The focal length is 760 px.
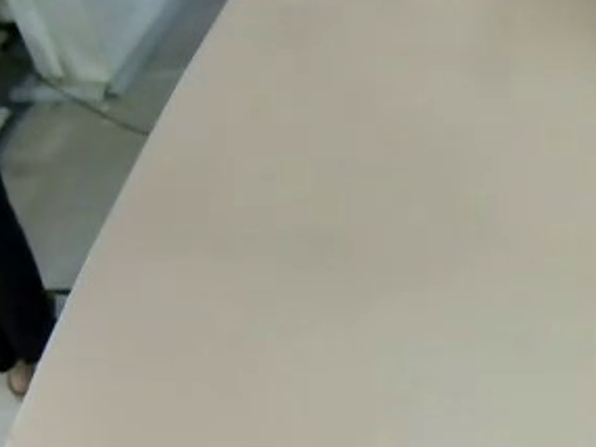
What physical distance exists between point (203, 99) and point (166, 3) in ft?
6.228

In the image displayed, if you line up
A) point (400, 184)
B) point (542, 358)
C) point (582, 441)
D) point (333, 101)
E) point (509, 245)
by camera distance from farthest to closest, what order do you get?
point (333, 101) → point (400, 184) → point (509, 245) → point (542, 358) → point (582, 441)

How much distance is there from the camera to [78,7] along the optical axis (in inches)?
83.65

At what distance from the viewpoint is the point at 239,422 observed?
55.6cm

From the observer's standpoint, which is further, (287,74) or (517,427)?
(287,74)

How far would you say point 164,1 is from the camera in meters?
2.544

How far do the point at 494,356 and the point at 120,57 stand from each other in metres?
2.029

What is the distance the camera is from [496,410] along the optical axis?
0.528m

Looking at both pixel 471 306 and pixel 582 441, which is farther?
pixel 471 306

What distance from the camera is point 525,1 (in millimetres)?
854

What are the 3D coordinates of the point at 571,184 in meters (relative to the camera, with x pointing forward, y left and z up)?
(0.659, -0.246, 0.039)

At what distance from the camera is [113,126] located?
2.251m

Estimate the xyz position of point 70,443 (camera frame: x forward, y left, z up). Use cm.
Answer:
(56.7, 18.5, -16.8)

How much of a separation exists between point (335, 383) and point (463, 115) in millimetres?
315

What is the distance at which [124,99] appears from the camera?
2.329 meters

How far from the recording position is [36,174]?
2171 millimetres

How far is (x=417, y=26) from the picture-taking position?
844 millimetres

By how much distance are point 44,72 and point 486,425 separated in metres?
2.186

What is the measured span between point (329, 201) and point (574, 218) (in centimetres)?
21.9

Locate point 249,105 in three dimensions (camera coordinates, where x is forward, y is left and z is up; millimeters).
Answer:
(792, 52, 124)

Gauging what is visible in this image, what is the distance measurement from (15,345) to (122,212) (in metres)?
0.968

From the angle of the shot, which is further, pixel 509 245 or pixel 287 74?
pixel 287 74

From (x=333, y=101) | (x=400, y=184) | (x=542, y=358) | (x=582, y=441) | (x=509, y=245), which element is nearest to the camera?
(x=582, y=441)
